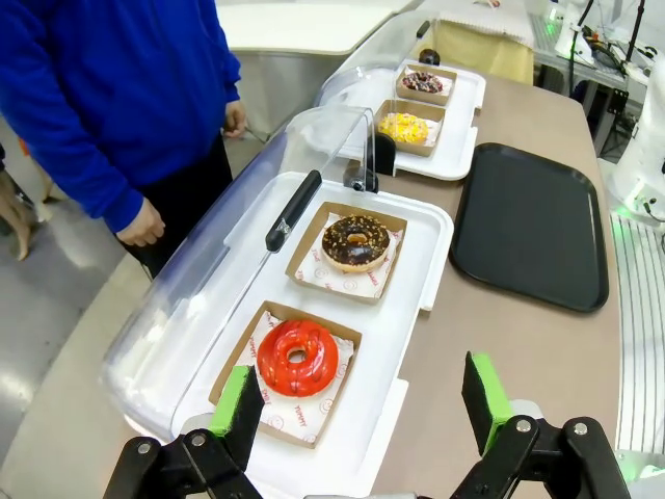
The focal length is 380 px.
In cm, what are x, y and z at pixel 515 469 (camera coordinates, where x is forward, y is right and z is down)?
(7.2, 4.3, 5.1)

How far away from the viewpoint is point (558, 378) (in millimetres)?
403

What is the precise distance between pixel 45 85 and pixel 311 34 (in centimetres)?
94.2

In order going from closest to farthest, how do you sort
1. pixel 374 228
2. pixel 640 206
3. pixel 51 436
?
pixel 374 228
pixel 640 206
pixel 51 436

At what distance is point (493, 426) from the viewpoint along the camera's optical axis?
9.5 cm

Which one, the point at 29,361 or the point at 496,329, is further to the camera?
the point at 29,361

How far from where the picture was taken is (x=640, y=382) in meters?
0.498

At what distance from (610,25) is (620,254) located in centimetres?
154.5

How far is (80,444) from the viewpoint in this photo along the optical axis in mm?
1113

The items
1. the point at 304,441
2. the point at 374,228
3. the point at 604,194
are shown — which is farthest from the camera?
the point at 604,194

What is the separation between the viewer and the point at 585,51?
1.277 metres

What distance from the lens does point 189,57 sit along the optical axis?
584 mm

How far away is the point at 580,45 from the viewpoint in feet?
4.234

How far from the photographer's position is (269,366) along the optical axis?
1.308 ft

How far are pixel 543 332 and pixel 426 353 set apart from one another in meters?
0.171

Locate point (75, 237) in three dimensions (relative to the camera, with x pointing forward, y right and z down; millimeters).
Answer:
(1845, -1501, -103)

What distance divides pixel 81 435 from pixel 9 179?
172.8 centimetres

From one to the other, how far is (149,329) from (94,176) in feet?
1.327

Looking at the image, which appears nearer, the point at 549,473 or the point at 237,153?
the point at 549,473

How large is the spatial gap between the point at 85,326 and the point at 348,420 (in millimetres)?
1568

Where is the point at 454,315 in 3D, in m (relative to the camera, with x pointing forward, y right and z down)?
(0.470, 0.159, 0.079)

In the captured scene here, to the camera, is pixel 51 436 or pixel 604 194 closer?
pixel 604 194

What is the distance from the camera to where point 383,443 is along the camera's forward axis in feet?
1.160
